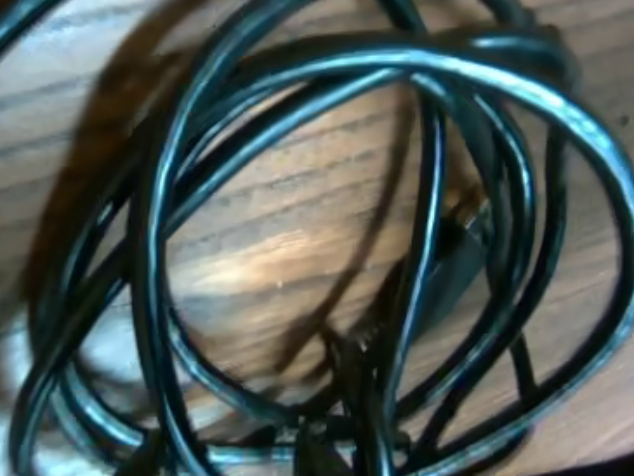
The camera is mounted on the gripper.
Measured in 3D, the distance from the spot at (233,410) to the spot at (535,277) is 8.7 centimetres.
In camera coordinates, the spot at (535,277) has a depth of 15.7 centimetres.
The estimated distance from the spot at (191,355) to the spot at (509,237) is 8.3 centimetres.
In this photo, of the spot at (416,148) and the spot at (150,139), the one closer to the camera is the spot at (150,139).
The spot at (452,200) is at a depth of 14.0 centimetres.
